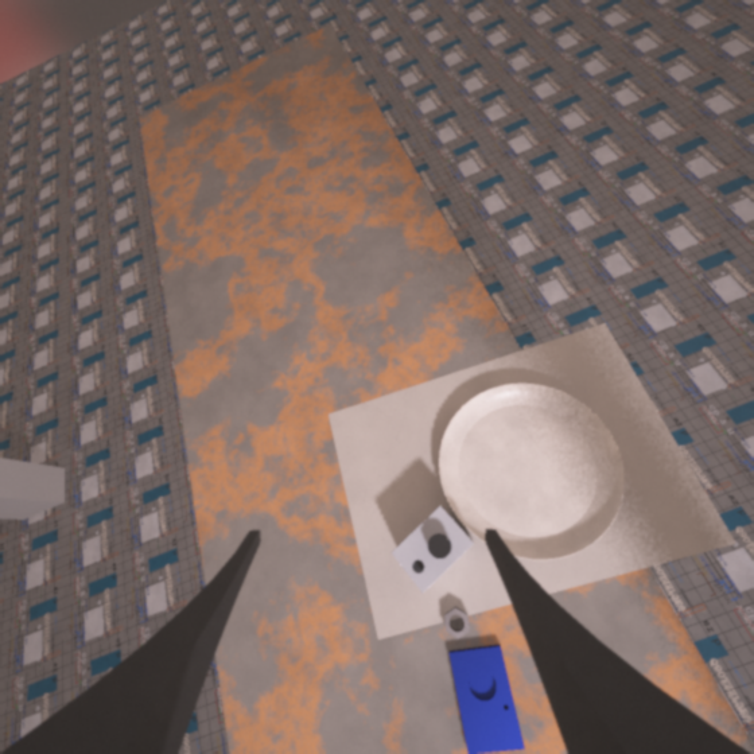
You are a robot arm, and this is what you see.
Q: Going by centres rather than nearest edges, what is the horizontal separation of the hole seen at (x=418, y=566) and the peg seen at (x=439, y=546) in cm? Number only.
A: 3.3
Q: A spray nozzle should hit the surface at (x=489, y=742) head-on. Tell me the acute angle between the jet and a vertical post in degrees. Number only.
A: 0
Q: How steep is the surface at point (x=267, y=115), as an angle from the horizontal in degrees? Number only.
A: 0
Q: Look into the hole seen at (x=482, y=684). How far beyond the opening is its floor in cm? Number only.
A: 0.6
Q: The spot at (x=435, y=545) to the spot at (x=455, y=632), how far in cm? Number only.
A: 10.5
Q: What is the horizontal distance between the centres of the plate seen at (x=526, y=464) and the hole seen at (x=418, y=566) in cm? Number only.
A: 17.2
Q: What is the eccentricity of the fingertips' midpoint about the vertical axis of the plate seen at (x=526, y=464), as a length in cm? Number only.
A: 13.6
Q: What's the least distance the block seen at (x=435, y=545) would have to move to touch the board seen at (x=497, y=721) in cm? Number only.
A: 6.6
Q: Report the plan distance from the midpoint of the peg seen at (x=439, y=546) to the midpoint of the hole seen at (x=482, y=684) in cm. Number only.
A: 14.0
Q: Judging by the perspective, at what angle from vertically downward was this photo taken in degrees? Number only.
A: 25
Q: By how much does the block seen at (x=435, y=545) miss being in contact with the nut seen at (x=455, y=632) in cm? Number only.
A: 3.3
